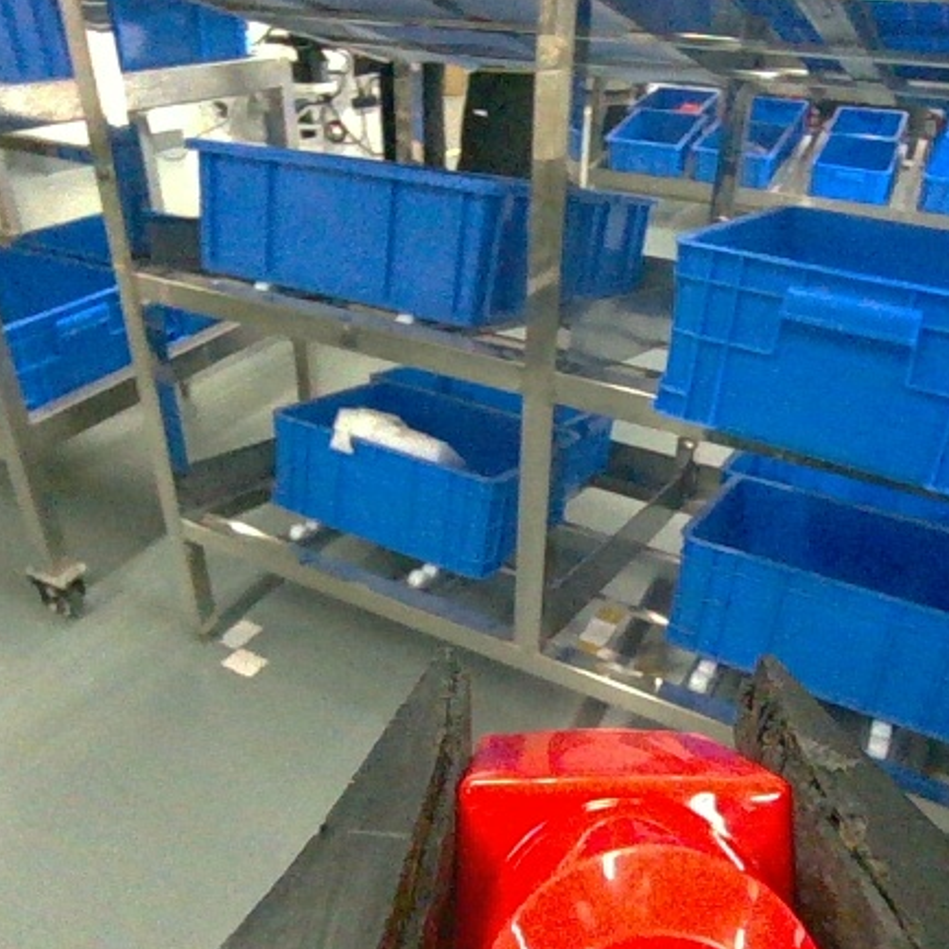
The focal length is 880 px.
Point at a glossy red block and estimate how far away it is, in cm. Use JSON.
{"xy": [622, 862], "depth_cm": 7.0}
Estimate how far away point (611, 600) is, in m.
1.411
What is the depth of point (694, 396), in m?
0.801
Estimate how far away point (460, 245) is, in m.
1.042
